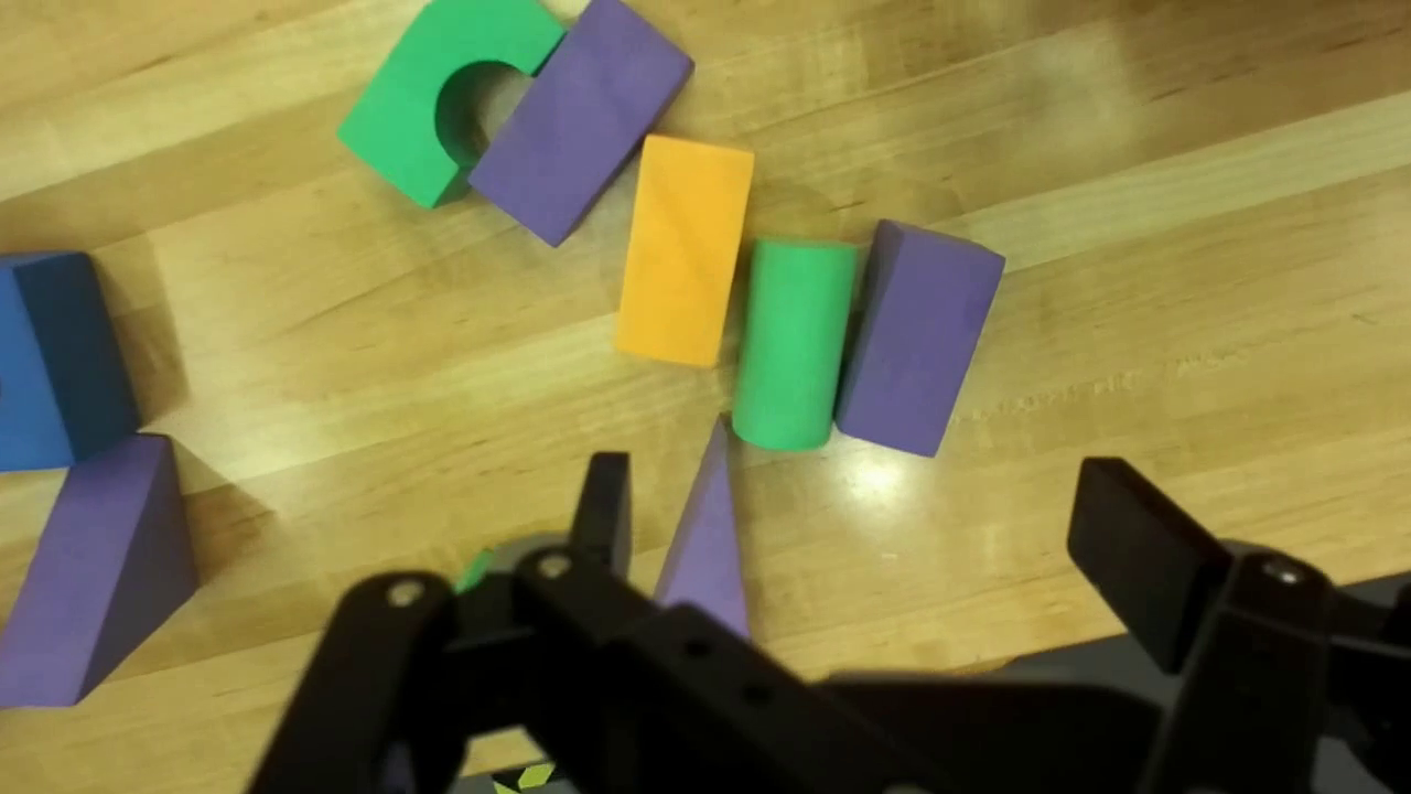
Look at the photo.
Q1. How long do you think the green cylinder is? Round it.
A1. 8 centimeters

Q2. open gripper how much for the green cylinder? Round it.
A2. 4 centimeters

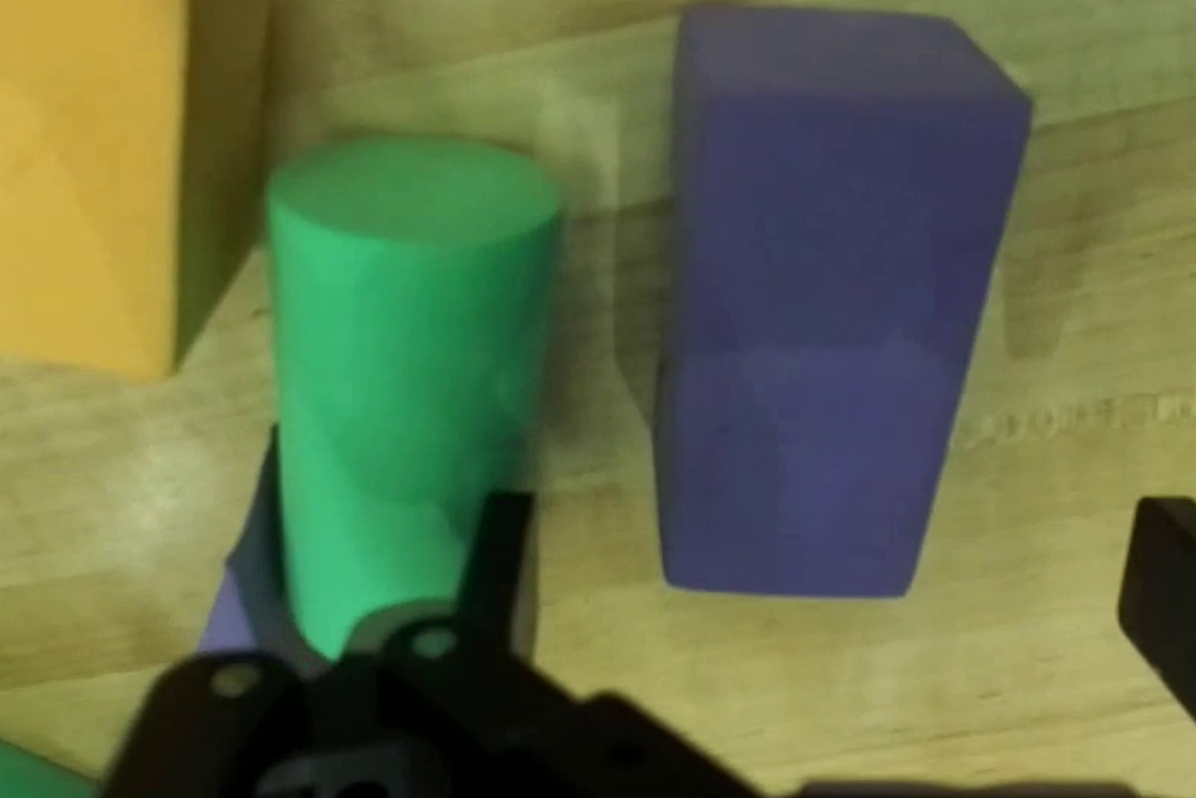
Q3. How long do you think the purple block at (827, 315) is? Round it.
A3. 8 centimeters

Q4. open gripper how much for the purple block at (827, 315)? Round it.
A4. 4 centimeters

